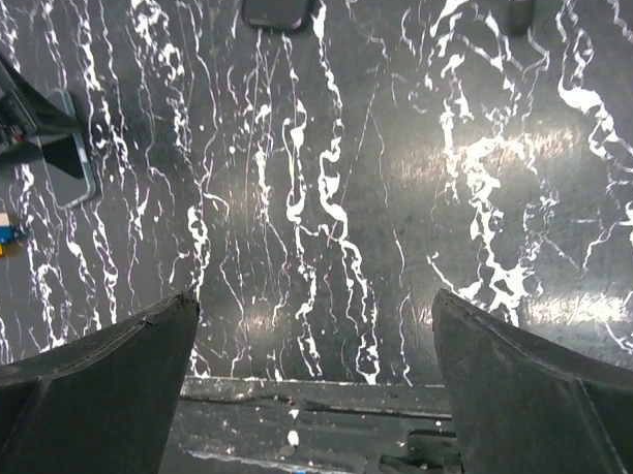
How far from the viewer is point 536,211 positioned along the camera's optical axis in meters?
0.330

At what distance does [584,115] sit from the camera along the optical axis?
12.29 inches

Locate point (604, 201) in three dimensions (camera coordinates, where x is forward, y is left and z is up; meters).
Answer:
(0.310, -0.223, 0.027)

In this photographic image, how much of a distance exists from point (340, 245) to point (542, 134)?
19.7cm

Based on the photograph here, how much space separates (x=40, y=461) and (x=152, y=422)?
45mm

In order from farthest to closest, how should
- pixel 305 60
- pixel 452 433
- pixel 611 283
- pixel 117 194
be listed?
1. pixel 117 194
2. pixel 305 60
3. pixel 452 433
4. pixel 611 283

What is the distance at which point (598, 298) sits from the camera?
31.6 cm

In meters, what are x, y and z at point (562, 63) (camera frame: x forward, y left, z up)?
(0.316, -0.193, 0.136)

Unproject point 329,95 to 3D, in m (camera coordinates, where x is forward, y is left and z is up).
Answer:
(0.395, -0.013, 0.137)

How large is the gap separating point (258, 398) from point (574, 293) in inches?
13.14

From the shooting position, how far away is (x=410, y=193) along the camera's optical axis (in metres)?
0.370

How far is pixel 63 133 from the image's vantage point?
0.498m

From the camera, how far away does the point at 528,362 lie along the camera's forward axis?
0.082 metres

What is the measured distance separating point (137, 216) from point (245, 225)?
0.530ft

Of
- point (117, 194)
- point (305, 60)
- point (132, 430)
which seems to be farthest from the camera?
point (117, 194)

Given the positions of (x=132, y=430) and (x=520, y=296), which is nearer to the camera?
(x=132, y=430)

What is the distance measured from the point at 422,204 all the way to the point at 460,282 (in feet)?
0.251

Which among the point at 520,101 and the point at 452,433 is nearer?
the point at 520,101

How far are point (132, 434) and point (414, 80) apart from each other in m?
0.351

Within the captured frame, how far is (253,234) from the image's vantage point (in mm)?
439

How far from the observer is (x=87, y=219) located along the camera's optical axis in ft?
1.783

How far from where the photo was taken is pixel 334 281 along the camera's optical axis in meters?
0.405

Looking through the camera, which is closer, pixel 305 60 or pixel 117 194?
pixel 305 60
